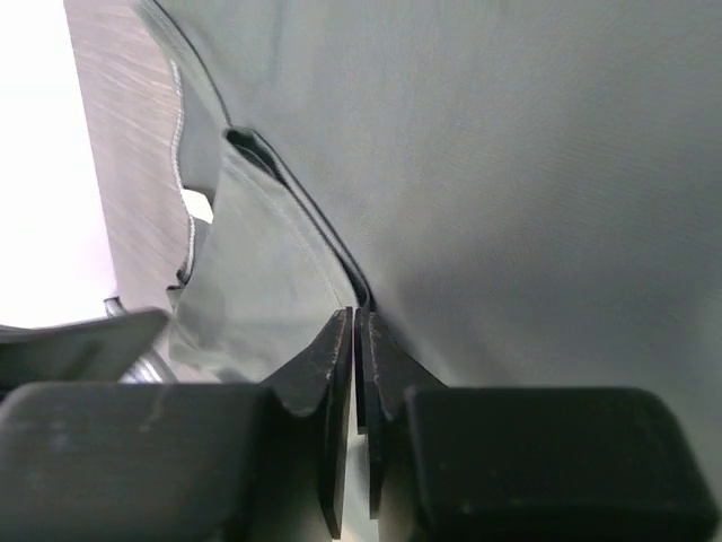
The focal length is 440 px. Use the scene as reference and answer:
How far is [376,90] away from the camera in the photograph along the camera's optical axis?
0.149m

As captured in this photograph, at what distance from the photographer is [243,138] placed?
0.210 meters

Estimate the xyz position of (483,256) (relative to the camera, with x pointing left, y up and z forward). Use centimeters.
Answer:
(-3.6, 0.4, 13.3)

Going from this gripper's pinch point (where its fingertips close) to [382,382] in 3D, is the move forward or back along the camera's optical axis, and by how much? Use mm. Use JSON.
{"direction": "back", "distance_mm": 63}

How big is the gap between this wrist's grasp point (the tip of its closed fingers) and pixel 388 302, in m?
0.024

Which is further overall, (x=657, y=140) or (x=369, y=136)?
(x=369, y=136)

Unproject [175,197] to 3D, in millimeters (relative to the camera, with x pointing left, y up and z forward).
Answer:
(129, 51, 304)

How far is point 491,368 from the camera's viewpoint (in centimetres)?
14.1

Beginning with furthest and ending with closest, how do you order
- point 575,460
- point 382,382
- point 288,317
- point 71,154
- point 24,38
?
point 71,154, point 24,38, point 288,317, point 382,382, point 575,460

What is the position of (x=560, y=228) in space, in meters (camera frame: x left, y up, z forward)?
(-0.052, 0.011, 0.115)

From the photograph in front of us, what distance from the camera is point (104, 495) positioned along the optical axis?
0.099 ft

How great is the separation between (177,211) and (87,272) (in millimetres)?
342

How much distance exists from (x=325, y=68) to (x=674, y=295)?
13.4cm

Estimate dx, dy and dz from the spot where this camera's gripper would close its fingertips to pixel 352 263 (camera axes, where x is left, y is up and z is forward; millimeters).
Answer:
(1, 21, 28)

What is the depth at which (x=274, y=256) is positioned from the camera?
8.49 inches

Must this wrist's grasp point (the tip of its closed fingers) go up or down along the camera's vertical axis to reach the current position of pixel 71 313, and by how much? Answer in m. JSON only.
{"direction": "down", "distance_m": 0.039}

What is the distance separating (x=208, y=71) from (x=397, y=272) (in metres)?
0.155

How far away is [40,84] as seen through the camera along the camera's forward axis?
441mm

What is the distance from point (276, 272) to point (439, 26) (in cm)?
13.3

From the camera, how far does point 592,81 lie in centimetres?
10.1

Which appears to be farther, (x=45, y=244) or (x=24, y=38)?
(x=45, y=244)

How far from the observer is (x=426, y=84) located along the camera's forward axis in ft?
0.440

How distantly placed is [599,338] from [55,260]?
603mm

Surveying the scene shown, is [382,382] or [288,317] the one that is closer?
[382,382]

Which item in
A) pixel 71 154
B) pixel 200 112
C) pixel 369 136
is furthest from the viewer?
pixel 71 154

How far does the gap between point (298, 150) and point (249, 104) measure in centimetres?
4.2

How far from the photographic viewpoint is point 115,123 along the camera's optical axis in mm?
360
